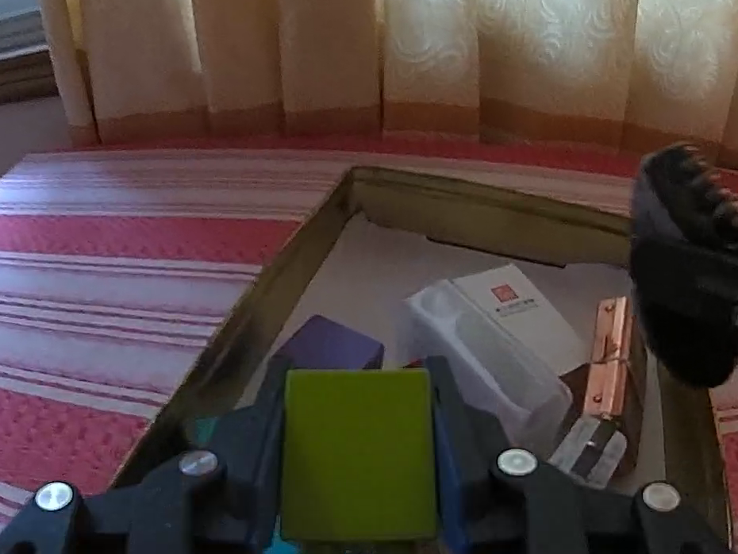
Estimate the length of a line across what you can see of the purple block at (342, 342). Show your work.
True size ≈ 4.1 cm
Edge pixels: (287, 341), (380, 343)
Size in the image = √((380 − 287)² + (343 − 341)²) = 93 px
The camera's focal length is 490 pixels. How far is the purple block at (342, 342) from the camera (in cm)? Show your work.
Distance from the camera = focal length × true size / size in the image = 490 × 4.1 / 93 = 21.6 cm
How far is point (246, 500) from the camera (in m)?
0.071
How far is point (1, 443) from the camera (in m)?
0.173
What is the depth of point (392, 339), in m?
0.240
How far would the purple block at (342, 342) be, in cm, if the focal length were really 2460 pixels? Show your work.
Distance from the camera = focal length × true size / size in the image = 2460 × 4.1 / 93 = 108.5 cm
